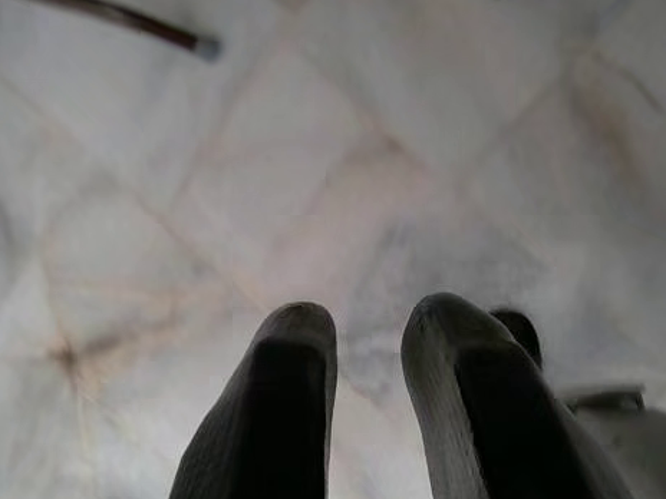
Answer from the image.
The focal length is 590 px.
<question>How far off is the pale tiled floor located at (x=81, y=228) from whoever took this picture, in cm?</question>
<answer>72.7 cm</answer>
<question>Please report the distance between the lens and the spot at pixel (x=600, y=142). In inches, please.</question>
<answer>24.6 in</answer>
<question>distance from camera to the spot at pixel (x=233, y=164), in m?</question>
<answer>0.689 m</answer>
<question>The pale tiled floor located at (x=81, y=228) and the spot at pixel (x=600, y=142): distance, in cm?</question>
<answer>61.7 cm</answer>
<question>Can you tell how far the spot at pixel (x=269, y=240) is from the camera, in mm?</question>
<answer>682 mm</answer>
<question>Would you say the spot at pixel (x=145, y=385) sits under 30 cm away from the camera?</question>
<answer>no</answer>
